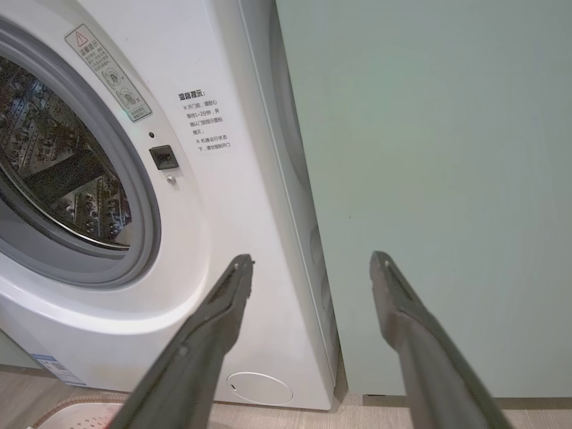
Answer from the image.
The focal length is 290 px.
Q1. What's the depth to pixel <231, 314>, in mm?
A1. Roughly 79 mm.

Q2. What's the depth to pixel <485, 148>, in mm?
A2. Roughly 208 mm.

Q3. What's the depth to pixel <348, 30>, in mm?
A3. Roughly 186 mm.

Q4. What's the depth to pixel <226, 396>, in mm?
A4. Roughly 517 mm.

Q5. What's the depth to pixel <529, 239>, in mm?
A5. Roughly 242 mm.

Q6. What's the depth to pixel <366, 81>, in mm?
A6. Roughly 201 mm.

